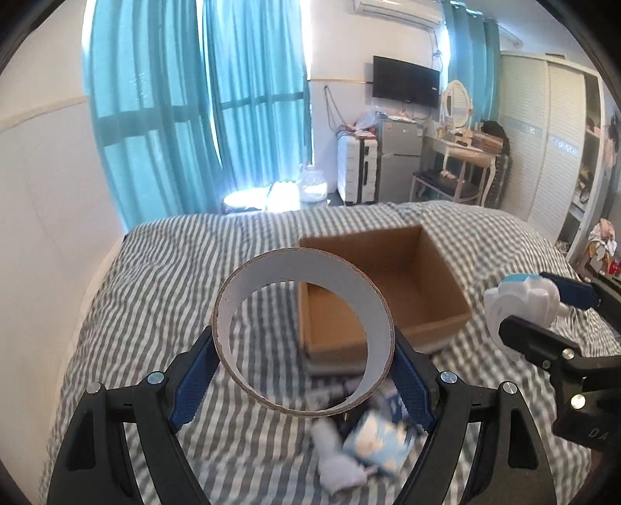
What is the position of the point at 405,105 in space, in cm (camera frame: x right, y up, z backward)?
(102.1, 158.5, -179.3)

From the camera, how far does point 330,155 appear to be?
217.6 cm

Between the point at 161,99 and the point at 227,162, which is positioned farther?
the point at 227,162

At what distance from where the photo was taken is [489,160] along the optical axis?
119.4cm

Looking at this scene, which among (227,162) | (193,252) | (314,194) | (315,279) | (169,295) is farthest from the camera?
(227,162)

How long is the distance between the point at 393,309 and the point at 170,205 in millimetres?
1283

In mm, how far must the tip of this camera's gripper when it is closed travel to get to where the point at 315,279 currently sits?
29

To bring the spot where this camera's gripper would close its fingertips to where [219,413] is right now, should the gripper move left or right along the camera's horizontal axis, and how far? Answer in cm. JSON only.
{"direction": "left", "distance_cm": 10.9}

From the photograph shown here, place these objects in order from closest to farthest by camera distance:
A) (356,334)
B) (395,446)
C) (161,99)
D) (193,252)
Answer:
(395,446) < (356,334) < (193,252) < (161,99)

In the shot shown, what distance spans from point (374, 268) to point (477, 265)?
222mm

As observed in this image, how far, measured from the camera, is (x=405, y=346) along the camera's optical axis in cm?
9.2

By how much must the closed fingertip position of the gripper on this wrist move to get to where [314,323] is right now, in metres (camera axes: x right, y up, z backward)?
(0.022, -0.059, -0.255)

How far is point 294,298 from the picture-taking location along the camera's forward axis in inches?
16.36

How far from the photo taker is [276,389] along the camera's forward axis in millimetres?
299

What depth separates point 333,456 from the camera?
19.5cm

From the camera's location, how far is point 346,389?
0.965 ft

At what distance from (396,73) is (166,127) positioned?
2.005 meters

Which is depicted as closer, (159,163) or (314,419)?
(314,419)

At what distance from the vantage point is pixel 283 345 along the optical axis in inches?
13.91

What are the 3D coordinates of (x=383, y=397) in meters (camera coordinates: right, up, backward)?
(0.096, -0.154, -0.237)

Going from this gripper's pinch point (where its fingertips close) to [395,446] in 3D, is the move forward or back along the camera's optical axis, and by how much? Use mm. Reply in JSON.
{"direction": "forward", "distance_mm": 61}

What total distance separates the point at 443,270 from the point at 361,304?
262 mm

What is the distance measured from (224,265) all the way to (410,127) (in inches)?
78.61

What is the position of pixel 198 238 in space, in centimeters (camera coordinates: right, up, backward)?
(-26.1, 7.1, -56.6)

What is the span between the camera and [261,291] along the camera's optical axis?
0.431 meters

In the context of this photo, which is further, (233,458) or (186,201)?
(186,201)

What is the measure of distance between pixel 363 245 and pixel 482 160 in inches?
62.24
